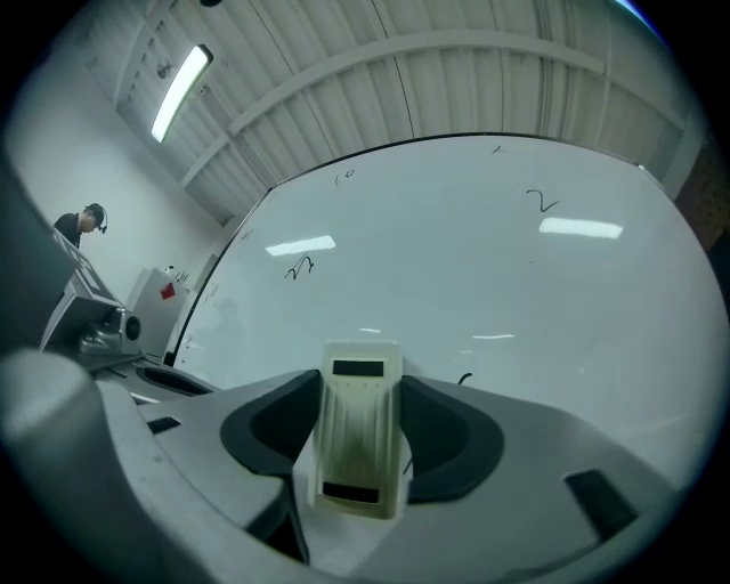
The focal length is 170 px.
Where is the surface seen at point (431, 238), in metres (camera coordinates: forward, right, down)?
(0.171, 0.071, -0.054)

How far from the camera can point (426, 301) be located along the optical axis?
0.142 metres

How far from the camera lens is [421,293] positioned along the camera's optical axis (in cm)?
14.7

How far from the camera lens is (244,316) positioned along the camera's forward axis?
0.213 m

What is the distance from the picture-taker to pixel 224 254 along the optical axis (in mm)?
358

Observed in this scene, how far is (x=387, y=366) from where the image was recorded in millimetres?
93

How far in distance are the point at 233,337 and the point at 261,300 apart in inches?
2.67

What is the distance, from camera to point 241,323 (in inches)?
8.23

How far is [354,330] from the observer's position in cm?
15.2

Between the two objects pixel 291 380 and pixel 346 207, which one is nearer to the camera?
pixel 291 380

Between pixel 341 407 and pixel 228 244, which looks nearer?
pixel 341 407

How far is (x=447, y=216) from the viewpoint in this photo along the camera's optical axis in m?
0.179

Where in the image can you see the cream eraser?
(363, 439)

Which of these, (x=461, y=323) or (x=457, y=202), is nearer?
(x=461, y=323)

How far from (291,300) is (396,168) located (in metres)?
0.284

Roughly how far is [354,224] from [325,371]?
0.190 metres

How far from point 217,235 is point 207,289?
2678 millimetres

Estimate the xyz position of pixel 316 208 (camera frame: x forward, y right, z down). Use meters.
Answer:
(0.287, -0.086, -0.148)
